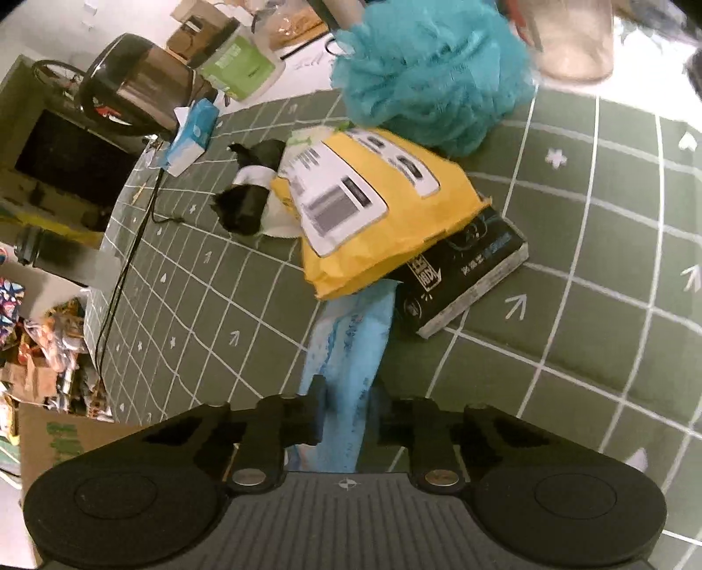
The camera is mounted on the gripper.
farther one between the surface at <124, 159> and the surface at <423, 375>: surface at <124, 159>
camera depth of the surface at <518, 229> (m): 0.16
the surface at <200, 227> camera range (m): 0.36
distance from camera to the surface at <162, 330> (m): 0.35
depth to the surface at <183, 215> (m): 0.39
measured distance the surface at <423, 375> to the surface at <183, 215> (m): 0.38
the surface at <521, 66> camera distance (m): 0.14
